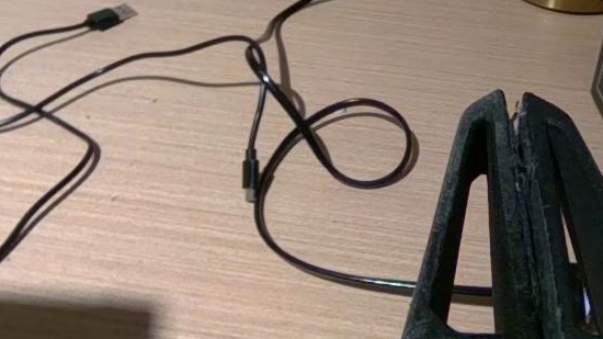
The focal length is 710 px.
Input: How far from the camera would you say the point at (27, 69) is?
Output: Approximately 512 mm.
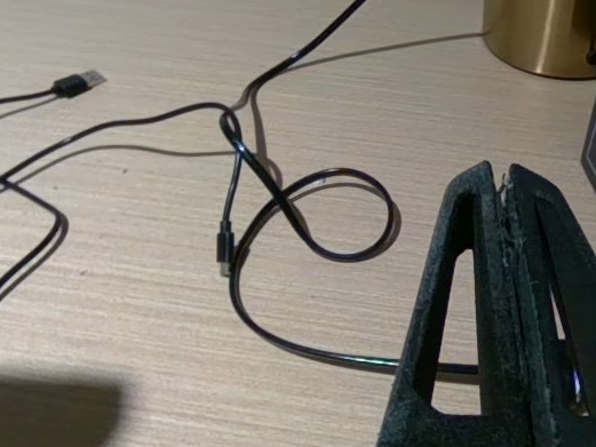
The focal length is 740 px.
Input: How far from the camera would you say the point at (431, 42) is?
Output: Approximately 559 mm.
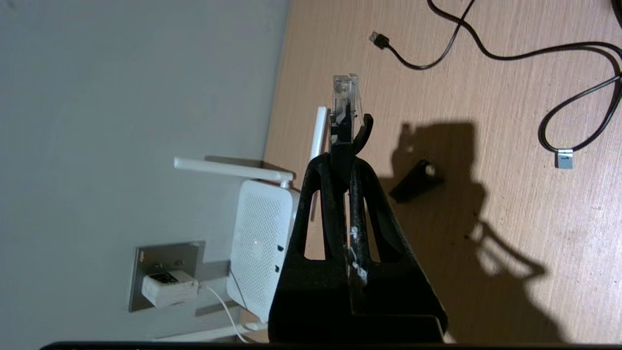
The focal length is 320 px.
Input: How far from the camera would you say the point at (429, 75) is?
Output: Approximately 391 mm.
